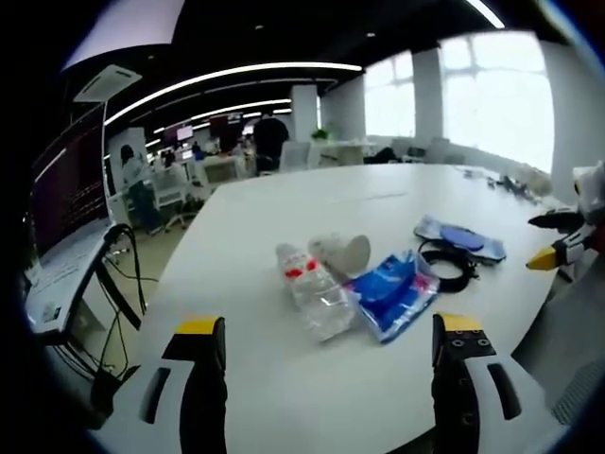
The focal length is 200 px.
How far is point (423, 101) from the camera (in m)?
2.45
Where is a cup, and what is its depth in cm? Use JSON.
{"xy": [342, 253], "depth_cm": 27.5}
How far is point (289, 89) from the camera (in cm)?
477.5
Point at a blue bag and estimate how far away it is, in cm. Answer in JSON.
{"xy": [392, 293], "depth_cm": 24.3}
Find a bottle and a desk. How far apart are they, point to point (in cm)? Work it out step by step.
Bottle: pixel (312, 291), depth ≈ 23.1 cm
Desk: pixel (285, 218), depth ≈ 53.9 cm
Offset across the image ≈ 14.2 cm
Depth offset = 53.9 - 23.1 = 30.8 cm
Total distance = sqrt(offset across the image^2 + depth offset^2) = sqrt(14.2^2 + 30.8^2) = 33.9 cm
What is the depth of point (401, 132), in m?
3.25
